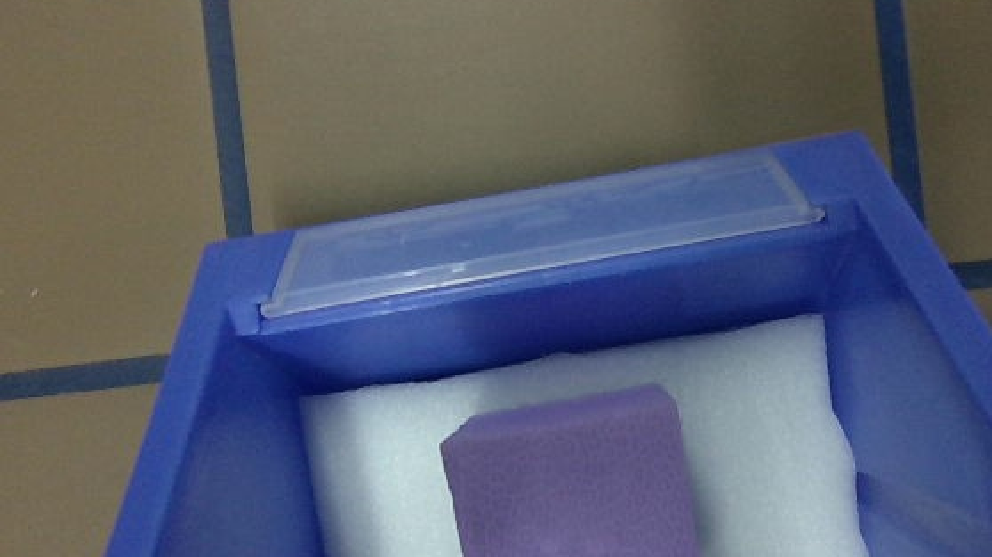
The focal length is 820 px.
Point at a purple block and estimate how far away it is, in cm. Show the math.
Pixel: (571, 492)
Edges: (462, 550), (691, 510)
Size in the image = sqrt((691 - 462)^2 + (550 - 510)^2) = 232 px
True size: about 5.9 cm
Distance = focal length * true size / size in the image = 820 * 5.9 / 232 = 20.9 cm
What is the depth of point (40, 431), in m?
0.301
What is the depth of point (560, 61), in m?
0.295
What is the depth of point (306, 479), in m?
0.257
